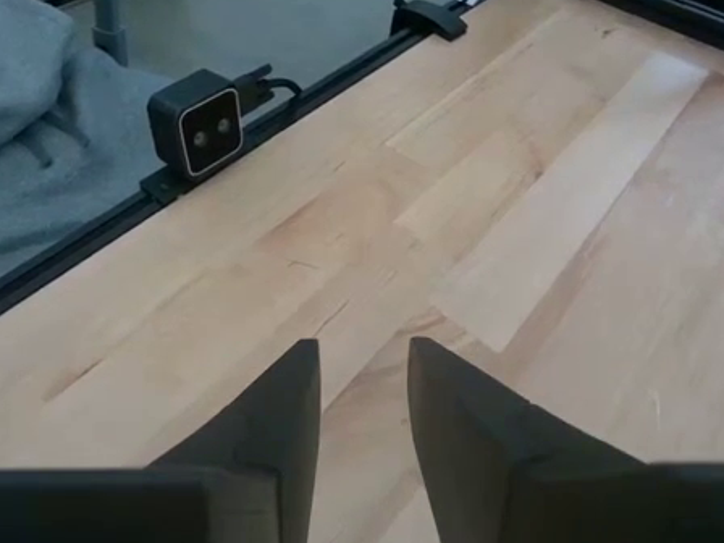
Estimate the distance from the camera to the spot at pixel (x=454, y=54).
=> 440 mm
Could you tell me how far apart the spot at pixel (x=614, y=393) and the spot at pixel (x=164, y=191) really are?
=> 265 mm
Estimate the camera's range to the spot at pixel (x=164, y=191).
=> 302 mm
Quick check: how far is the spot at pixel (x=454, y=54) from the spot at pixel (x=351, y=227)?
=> 217 mm
